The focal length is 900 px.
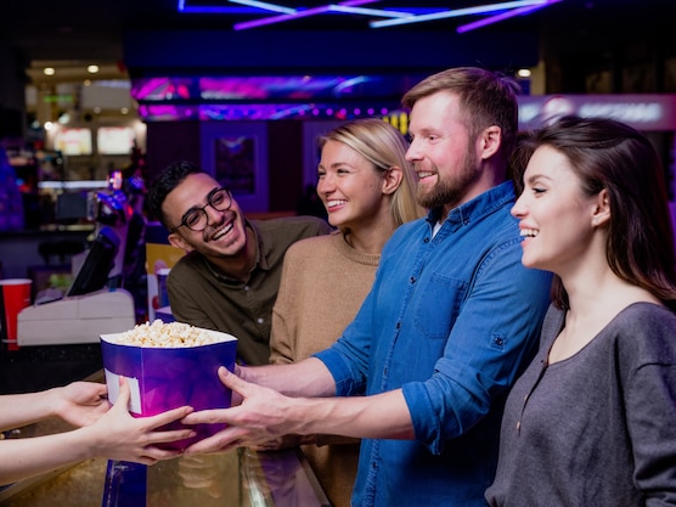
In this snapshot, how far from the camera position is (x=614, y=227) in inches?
60.8

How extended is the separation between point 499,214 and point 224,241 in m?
1.22

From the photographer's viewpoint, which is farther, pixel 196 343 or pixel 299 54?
pixel 299 54

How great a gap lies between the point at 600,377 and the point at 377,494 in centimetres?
74

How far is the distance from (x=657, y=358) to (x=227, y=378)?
0.77 metres

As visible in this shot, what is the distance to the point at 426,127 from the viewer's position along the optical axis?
1982 mm

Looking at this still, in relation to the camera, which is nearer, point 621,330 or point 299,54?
point 621,330

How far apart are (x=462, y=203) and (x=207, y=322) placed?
4.20 ft

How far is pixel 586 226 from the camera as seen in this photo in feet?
5.18

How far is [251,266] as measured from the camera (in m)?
3.10

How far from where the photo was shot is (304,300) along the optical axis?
268 cm

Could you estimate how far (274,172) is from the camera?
13100 millimetres

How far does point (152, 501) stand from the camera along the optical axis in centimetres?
208

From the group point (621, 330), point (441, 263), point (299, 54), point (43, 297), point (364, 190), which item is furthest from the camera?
point (299, 54)

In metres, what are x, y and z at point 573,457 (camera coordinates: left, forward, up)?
(-0.39, 1.50, -0.34)

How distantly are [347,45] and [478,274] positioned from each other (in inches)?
406

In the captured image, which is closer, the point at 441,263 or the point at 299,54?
the point at 441,263

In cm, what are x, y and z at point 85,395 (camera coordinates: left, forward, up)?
(58, 206, -33)

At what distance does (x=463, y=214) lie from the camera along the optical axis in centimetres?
198

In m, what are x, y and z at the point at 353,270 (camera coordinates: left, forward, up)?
(-0.05, 2.67, -0.05)

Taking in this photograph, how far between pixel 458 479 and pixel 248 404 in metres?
0.52

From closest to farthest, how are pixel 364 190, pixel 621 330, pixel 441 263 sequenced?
pixel 621 330
pixel 441 263
pixel 364 190

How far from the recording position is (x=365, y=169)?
8.77 ft
